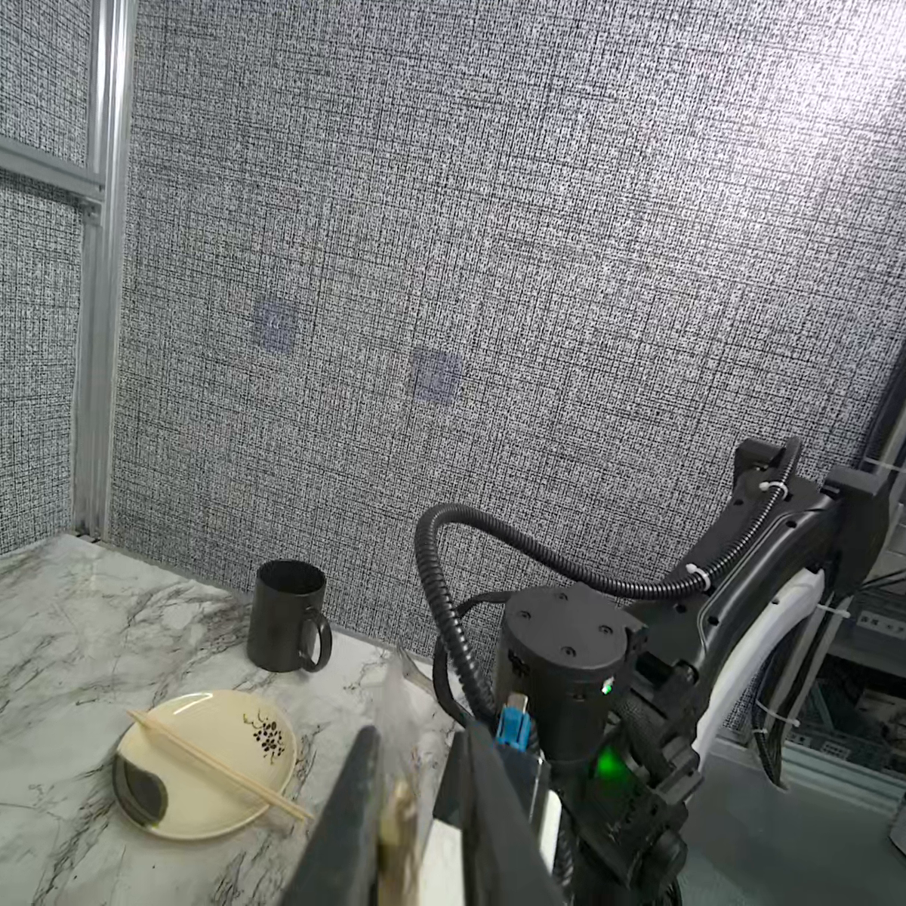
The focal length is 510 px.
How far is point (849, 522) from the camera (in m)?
0.38
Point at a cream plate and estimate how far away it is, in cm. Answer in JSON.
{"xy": [213, 824], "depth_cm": 39.7}
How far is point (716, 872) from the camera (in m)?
0.47
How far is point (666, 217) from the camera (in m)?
0.57
